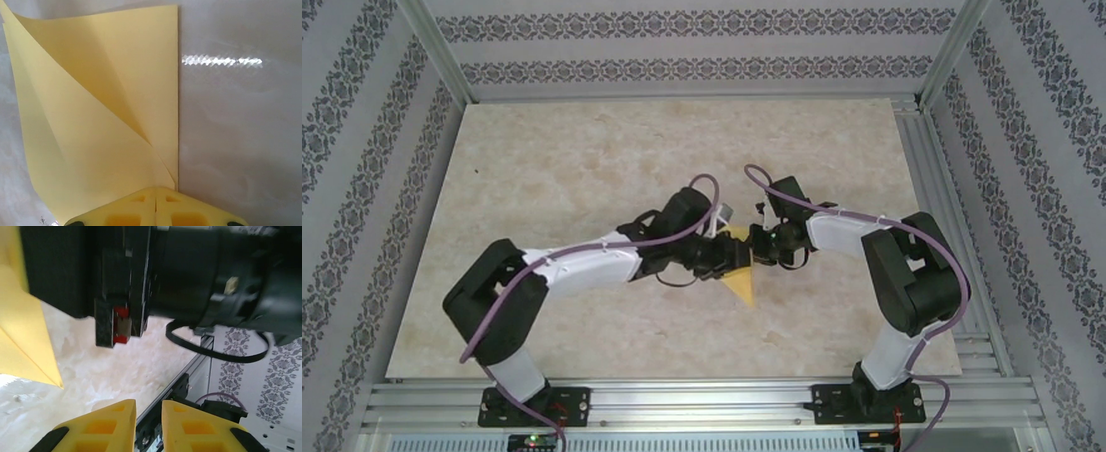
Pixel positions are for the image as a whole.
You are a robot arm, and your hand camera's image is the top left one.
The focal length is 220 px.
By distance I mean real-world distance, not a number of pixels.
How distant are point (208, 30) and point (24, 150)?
0.131 meters

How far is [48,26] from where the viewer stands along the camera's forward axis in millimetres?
90

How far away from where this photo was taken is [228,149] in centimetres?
7.3

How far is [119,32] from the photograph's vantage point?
80mm

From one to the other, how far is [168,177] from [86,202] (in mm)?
47

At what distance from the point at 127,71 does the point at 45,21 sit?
42mm

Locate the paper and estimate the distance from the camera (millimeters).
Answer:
(99,117), 90 millimeters

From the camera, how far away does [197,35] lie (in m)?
0.069

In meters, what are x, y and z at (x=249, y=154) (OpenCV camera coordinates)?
(0.031, 0.013, 0.070)

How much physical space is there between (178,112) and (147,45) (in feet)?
0.084

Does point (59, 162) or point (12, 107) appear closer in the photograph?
point (59, 162)

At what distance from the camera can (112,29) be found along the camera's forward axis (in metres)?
0.081

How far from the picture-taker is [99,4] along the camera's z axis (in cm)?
8.3

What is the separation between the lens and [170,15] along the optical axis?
0.070 m

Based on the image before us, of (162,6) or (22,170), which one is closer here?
(162,6)

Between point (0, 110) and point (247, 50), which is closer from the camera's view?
point (247, 50)

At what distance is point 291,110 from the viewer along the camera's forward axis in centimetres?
6.1

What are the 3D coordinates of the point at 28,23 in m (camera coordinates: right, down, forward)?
(-0.052, -0.038, 0.095)
